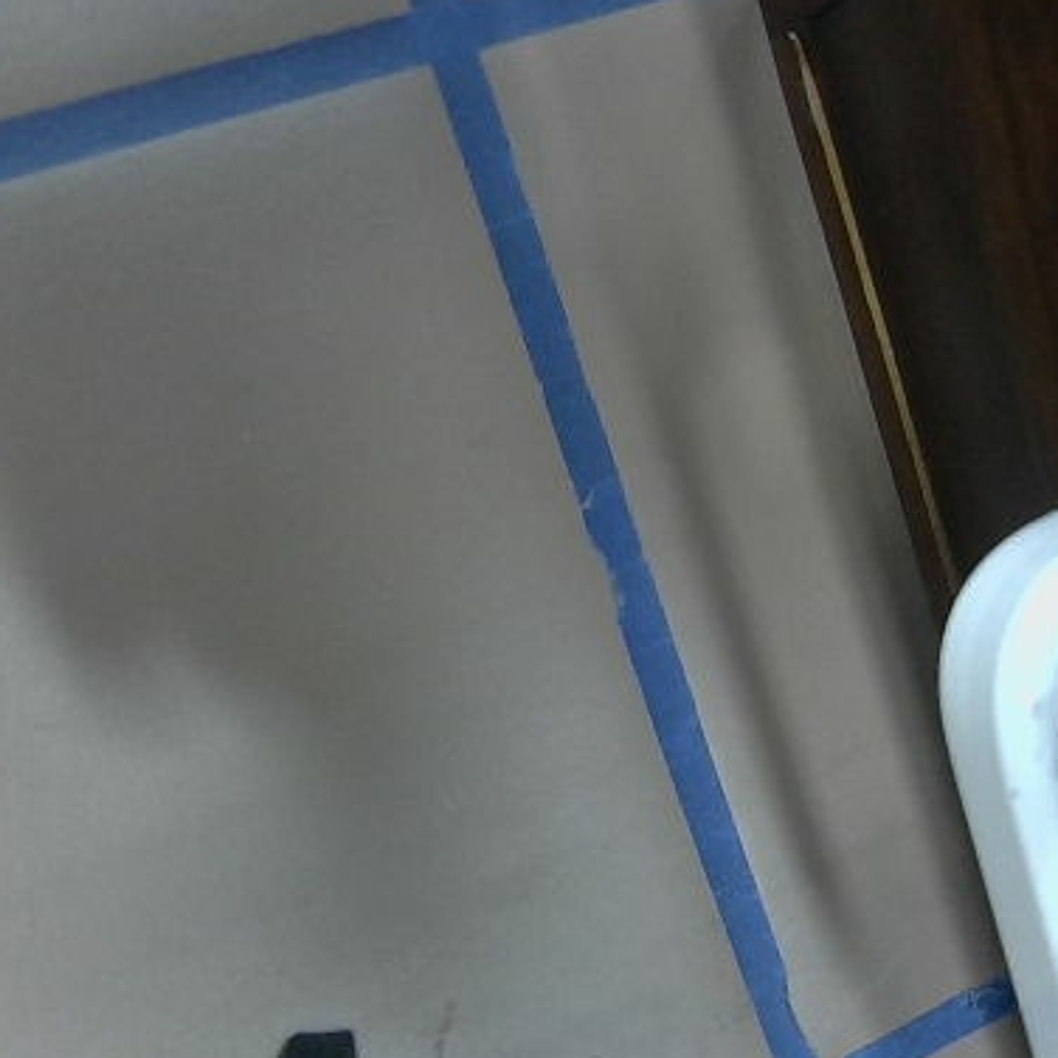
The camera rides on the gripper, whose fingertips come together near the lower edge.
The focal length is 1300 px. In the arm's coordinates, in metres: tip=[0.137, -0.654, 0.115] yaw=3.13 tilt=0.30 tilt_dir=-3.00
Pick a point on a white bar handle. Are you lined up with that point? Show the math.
White bar handle: at (1031, 600)
Spot straight below the gripper: (550, 825)
Offset right in the image ≈ 0.032 m
Offset up in the image ≈ 0.055 m
Image right, in the arm's axes = (cos(yaw), sin(yaw)) = (cos(3.13), sin(3.13)) = (-1.000, 0.012)
Image up, in the arm's axes = (-sin(yaw), cos(yaw)) = (-0.012, -1.000)
Move = offset right × image right + offset up × image up = 0.032 × (-1.000, 0.012) + 0.055 × (-0.012, -1.000) = (-0.033, -0.055) m
New position = tip + move = (0.137, -0.654) + (-0.033, -0.055) = (0.104, -0.709) m
Length of the move = √((-0.033)² + (-0.055)²) = 0.064 m
Lined up (within 0.02 m)? 0.064 ≥ 0.02, so no
